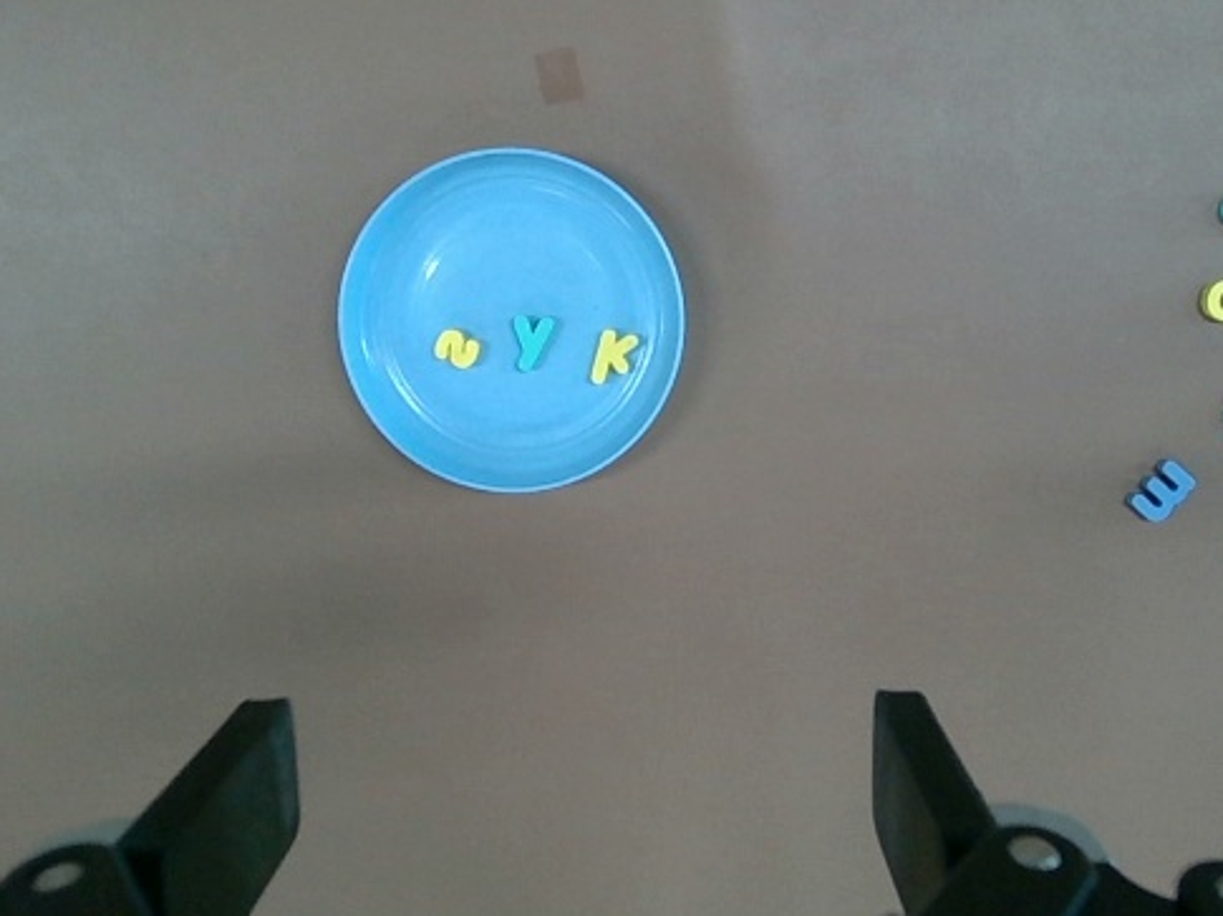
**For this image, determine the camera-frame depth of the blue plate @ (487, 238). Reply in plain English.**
The estimated depth of the blue plate @ (487, 238) from the camera is 57.5 centimeters.

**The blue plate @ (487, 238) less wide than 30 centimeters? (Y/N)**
Y

